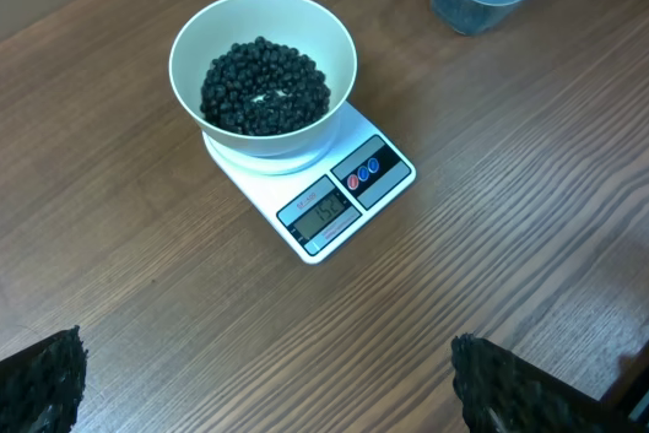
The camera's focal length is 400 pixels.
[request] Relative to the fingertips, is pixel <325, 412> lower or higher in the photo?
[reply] lower
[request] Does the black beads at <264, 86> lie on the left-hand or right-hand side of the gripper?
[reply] left
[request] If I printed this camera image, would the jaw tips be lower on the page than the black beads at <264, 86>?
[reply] yes
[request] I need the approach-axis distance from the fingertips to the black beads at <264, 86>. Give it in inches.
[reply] 14
